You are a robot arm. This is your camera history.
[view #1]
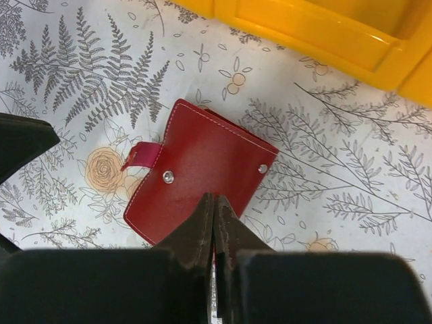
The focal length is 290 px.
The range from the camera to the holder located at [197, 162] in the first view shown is 20.2 centimeters.
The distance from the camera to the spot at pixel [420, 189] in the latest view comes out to 19.0 centimeters.
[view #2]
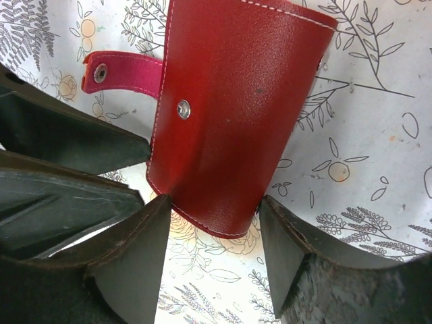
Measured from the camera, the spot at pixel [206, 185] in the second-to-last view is 20.1 centimeters away.
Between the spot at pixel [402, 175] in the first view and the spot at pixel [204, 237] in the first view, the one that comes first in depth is the spot at pixel [204, 237] in the first view.
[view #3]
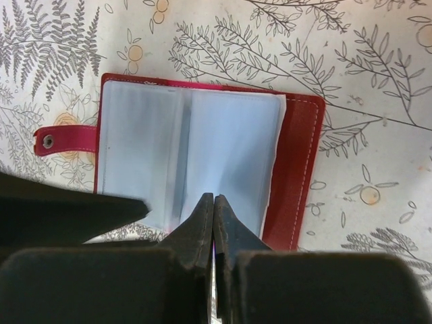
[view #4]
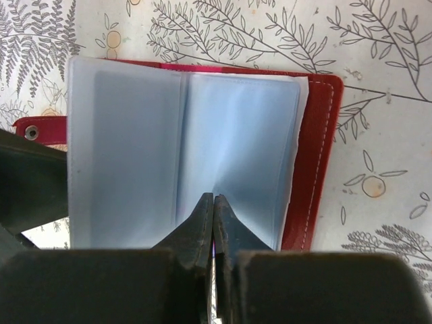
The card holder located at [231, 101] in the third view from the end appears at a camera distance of 12.1 centimeters.
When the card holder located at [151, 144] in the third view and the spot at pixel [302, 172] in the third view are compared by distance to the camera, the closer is the spot at pixel [302, 172] in the third view.
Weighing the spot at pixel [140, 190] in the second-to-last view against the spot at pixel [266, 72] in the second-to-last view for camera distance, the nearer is the spot at pixel [266, 72] in the second-to-last view.
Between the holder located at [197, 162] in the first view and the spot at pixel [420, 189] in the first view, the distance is 14.9 centimeters.
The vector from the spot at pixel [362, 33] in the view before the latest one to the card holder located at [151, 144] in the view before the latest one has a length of 13.7 centimeters.
